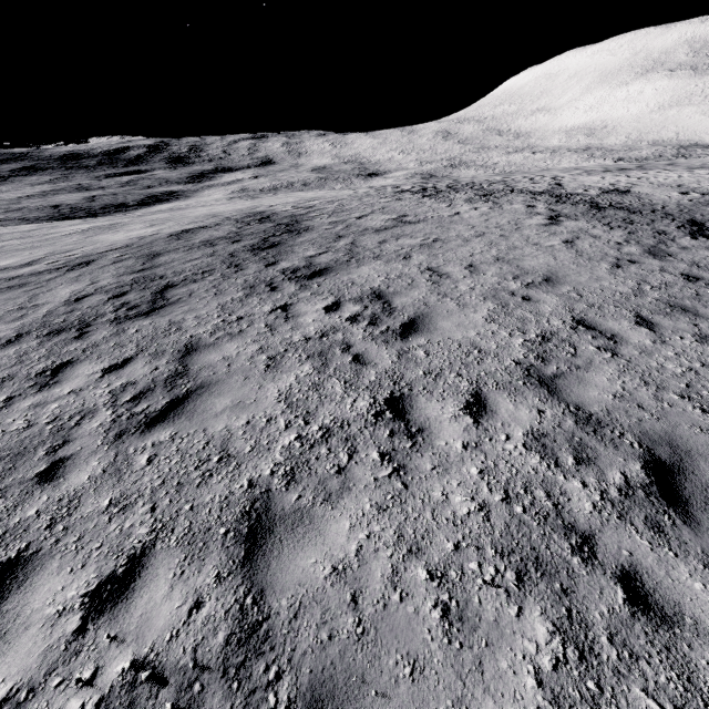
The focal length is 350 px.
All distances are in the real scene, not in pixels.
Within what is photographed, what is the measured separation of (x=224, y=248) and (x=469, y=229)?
9.17m

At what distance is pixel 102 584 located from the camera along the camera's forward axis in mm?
2943

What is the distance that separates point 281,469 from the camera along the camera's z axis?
153 inches

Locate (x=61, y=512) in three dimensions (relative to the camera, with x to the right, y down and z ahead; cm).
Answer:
(-296, 159, 358)

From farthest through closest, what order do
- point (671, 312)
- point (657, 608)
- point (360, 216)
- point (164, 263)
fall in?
point (360, 216) → point (164, 263) → point (671, 312) → point (657, 608)

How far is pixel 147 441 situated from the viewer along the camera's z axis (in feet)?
14.4

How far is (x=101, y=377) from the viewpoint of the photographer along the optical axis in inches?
227

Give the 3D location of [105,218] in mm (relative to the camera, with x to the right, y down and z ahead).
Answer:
(-18635, -10168, 26562)

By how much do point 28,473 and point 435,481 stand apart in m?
4.59

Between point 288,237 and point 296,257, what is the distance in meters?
3.27

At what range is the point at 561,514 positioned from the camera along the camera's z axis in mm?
3236

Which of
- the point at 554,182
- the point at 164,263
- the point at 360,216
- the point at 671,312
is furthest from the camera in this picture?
the point at 554,182

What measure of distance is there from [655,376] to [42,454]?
806cm

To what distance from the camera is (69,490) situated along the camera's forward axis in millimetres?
3816

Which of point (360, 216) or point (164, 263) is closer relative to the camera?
point (164, 263)

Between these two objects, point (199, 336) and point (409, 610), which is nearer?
point (409, 610)

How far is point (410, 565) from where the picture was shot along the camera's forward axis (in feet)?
9.61

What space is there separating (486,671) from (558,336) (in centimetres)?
512

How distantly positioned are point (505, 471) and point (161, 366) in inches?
214

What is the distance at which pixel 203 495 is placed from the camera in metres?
3.64

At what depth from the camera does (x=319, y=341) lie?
635cm

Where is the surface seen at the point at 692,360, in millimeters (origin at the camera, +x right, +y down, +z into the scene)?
(4967, 89, 5203)

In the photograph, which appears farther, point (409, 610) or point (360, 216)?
point (360, 216)
